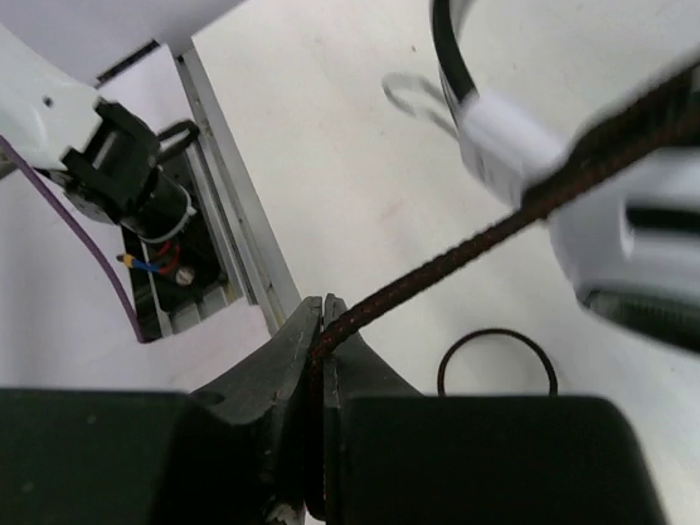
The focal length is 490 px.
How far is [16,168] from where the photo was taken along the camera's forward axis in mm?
671

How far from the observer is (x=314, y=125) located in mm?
497

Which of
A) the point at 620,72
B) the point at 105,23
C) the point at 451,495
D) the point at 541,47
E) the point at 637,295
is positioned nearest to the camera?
the point at 451,495

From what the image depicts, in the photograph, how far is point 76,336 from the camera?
0.49 meters

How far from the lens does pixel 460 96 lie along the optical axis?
0.520 feet

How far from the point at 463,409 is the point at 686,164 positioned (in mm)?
125

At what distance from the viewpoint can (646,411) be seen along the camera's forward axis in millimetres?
298

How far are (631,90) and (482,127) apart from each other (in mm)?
313

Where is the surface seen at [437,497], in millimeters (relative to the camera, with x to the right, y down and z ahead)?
(5, 15, 31)

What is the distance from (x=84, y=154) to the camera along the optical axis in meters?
0.37

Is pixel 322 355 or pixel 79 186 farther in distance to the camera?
pixel 79 186

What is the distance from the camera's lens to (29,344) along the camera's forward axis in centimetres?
51.3

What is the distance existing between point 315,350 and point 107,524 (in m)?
0.07

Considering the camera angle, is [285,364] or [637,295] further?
[637,295]

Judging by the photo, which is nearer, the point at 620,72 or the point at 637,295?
the point at 637,295

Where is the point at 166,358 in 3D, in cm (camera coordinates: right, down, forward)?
(-16.5, 8.6, 44.2)

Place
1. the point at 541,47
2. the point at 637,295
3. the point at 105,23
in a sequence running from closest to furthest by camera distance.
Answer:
the point at 637,295 < the point at 541,47 < the point at 105,23

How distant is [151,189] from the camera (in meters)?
0.44

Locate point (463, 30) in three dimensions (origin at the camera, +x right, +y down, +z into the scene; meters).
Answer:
(0.112, -0.227, 0.479)

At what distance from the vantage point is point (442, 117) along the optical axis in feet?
1.46

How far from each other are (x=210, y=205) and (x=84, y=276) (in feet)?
0.54

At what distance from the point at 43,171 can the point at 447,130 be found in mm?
332

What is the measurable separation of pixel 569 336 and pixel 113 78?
2.142 feet
